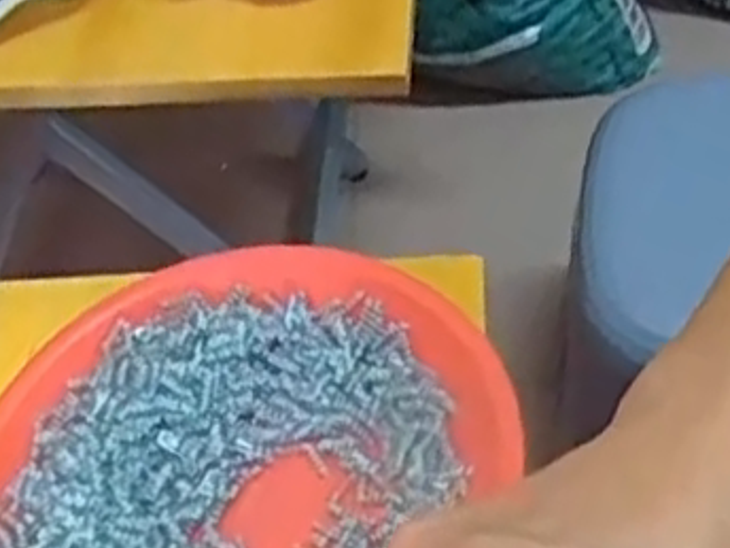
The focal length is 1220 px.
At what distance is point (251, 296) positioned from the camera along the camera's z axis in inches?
19.70

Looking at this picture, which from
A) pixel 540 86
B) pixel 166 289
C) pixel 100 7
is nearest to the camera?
pixel 166 289

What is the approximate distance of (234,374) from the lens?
18.96 inches

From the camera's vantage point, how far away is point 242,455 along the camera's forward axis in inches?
18.27

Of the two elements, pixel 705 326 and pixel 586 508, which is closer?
pixel 586 508

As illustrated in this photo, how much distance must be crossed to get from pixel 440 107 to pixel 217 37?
2.107 ft

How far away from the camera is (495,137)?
1271 millimetres

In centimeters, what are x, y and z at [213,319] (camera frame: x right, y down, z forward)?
(-5.8, 1.8, 49.1)

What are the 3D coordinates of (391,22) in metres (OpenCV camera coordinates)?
(0.014, -0.127, 0.616)

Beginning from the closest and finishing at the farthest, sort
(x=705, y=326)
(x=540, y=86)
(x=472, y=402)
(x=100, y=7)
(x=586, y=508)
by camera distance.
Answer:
(x=586, y=508)
(x=705, y=326)
(x=472, y=402)
(x=100, y=7)
(x=540, y=86)

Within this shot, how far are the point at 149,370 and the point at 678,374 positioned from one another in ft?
0.78

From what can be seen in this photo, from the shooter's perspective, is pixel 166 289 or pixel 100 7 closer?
pixel 166 289

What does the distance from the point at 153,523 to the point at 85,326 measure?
0.310ft

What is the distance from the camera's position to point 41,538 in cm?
44.1

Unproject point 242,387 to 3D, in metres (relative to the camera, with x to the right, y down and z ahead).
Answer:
(-0.046, 0.043, 0.479)

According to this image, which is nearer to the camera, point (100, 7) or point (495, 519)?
point (495, 519)

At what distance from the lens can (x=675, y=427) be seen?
0.28 metres

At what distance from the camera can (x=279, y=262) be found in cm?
50.2

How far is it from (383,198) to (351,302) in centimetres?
68.7

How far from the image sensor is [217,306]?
1.634 feet

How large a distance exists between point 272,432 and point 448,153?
0.83m

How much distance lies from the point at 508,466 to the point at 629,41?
0.89 meters

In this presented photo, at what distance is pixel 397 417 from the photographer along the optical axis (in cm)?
46.2
